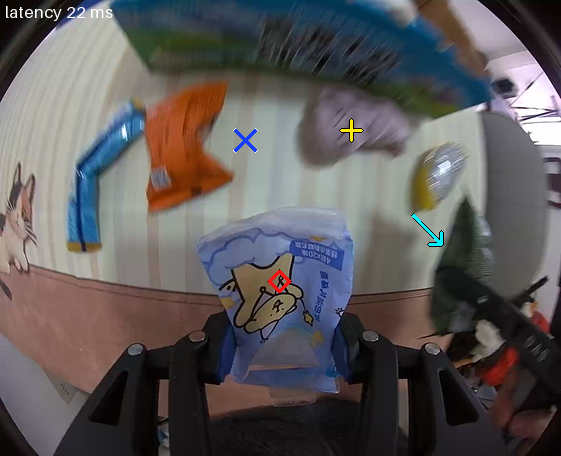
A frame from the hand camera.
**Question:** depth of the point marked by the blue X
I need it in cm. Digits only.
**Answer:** 16.9

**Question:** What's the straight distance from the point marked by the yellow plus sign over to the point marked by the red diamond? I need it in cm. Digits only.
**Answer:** 14.7

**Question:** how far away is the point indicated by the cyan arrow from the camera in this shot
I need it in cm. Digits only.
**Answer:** 23.7

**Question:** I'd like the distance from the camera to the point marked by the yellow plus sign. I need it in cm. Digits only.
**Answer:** 16.3

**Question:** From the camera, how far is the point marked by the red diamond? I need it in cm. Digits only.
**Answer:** 8.9

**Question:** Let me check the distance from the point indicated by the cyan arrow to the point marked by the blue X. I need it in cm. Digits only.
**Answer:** 27.6

